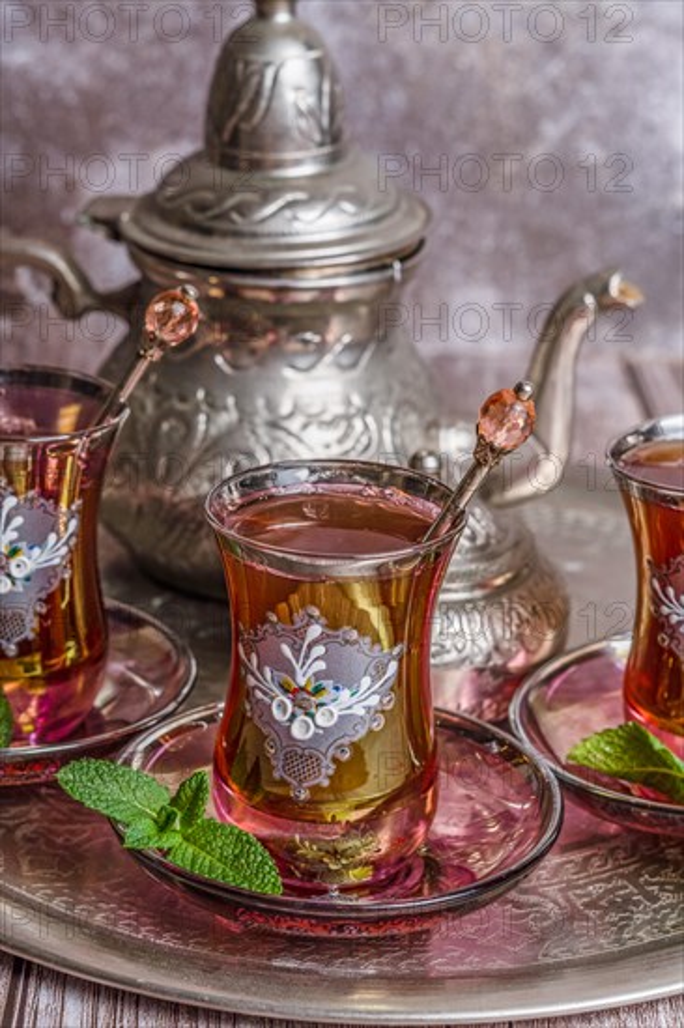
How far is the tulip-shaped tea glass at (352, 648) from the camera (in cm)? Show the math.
Opposite edges: (336, 461), (336, 889)
Actual size ≈ 9.4 cm
Size in the image = 889 - 461 = 428 px
Focal length ≈ 2980 px
Distance = focal length * actual size / size in the image = 2980 * 9.4 / 428 = 65.4 cm
